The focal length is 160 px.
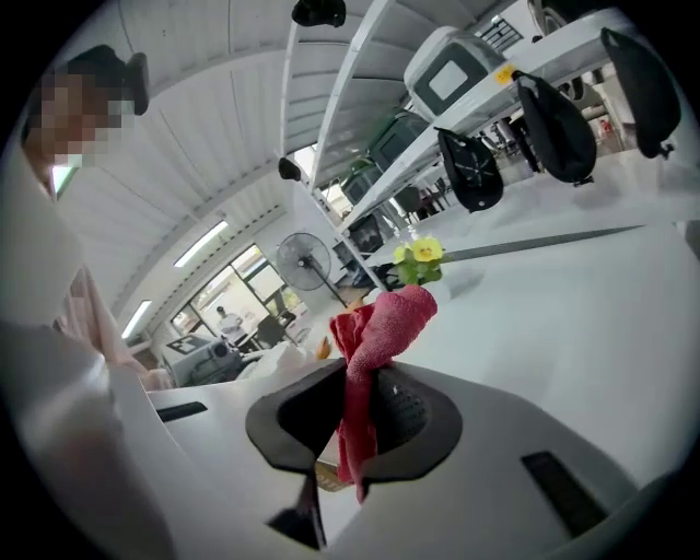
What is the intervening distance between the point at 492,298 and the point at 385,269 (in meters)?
1.590

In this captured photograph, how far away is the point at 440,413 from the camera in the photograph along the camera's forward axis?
47 mm

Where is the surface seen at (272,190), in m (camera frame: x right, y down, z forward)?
(-1.934, -2.010, 3.266)

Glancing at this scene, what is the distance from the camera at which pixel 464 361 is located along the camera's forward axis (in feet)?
0.669

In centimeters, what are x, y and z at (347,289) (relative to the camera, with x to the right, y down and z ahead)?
(-22.6, 22.1, 353.0)

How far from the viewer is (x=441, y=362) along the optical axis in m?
0.229

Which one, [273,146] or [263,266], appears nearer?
[273,146]

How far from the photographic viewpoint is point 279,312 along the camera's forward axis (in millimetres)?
3127

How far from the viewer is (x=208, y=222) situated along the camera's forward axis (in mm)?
2412

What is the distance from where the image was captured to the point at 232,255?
3.712 m

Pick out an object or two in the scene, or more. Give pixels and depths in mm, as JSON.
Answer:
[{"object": "cloth", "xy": [383, 318], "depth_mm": 98}]

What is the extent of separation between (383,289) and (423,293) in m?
1.366

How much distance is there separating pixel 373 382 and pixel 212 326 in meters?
4.865

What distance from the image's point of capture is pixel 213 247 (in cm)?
327.2

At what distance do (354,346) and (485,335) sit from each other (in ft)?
0.769

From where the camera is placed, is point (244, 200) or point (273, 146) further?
point (244, 200)

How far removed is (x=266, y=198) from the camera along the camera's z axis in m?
3.371

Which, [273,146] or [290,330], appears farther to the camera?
[290,330]
